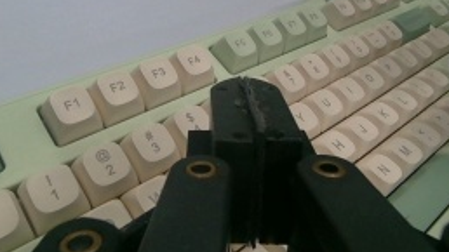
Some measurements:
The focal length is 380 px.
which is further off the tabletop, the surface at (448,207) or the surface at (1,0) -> surface at (448,207)
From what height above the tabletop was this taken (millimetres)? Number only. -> 150
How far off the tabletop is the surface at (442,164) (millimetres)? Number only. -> 28
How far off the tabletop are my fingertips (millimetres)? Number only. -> 69
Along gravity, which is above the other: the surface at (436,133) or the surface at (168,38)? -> surface at (436,133)
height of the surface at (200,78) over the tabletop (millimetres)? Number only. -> 35
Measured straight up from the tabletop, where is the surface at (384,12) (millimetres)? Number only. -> 31
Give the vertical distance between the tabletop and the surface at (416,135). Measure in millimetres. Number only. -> 30
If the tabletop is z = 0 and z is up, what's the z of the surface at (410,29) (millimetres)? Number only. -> 35
